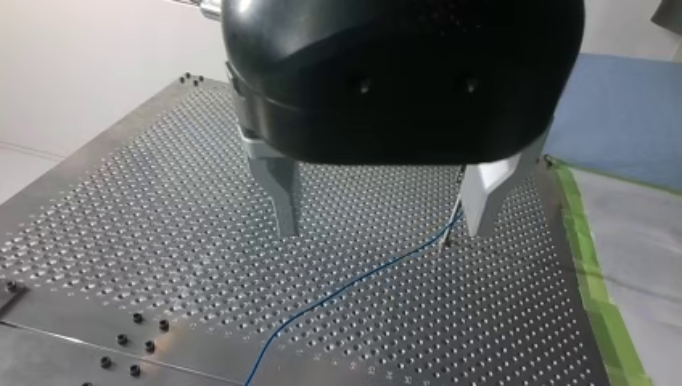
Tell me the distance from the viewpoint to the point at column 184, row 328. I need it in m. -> 0.527 m.
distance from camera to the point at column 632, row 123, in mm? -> 1207 mm.
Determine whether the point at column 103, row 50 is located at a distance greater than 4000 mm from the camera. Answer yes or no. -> No.
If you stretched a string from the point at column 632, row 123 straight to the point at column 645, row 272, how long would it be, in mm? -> 585 mm.
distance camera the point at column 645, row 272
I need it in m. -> 0.770 m.
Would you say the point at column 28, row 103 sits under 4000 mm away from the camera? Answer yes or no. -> Yes.
